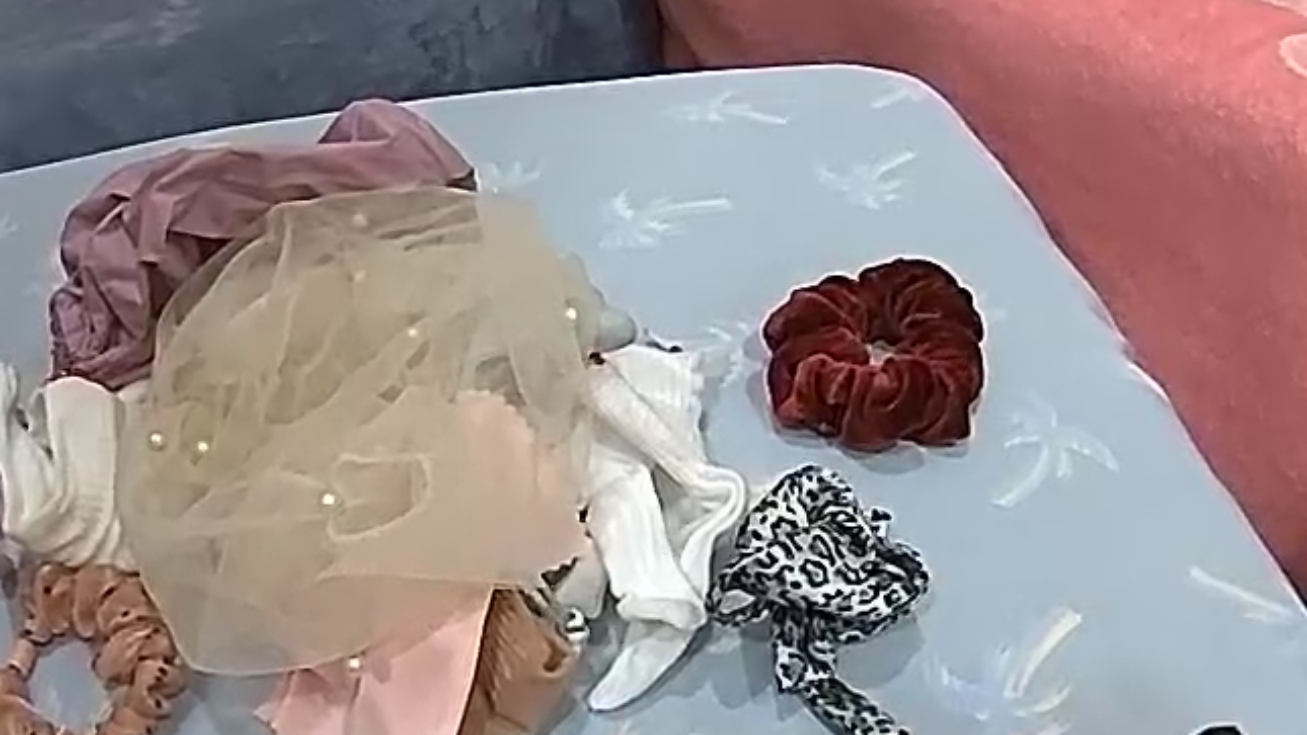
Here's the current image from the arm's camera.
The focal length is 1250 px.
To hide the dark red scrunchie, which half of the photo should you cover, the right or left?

Right

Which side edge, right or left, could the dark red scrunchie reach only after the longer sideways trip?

Left

